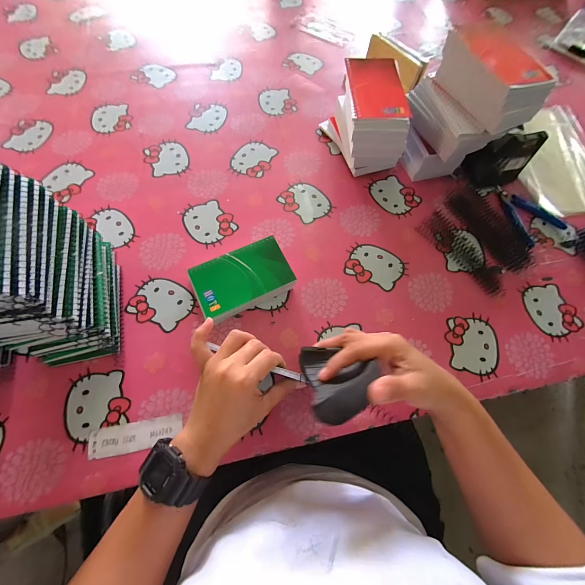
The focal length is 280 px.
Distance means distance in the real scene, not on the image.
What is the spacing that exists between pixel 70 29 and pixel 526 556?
1.158m

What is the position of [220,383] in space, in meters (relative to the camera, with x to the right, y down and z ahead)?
(-0.067, 0.085, 0.259)

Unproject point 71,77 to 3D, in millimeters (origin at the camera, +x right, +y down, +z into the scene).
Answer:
(-452, -439, 567)

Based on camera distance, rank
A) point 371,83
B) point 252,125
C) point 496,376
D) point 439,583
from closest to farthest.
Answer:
1. point 439,583
2. point 496,376
3. point 371,83
4. point 252,125

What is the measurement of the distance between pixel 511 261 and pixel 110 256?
598mm

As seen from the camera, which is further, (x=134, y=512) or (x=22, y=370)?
(x=22, y=370)

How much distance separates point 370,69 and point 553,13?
0.782 m

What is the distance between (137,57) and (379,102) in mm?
562

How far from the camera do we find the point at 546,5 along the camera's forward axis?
2.512 ft

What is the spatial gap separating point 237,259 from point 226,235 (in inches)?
2.95

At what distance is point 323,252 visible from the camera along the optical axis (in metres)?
0.438

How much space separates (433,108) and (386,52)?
0.209 m

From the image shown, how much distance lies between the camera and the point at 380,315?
0.404m

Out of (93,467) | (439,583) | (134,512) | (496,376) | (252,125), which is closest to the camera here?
(439,583)

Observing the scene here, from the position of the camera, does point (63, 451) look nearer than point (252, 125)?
Yes

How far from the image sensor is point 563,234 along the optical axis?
1.528ft

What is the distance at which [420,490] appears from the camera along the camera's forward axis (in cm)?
40.8

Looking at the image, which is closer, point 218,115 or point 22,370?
point 22,370

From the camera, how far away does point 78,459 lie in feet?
1.051

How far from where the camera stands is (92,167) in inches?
18.91

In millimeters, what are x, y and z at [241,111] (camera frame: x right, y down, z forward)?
(-101, -357, 549)

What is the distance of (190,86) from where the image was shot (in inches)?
22.46

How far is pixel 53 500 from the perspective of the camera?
12.06 inches
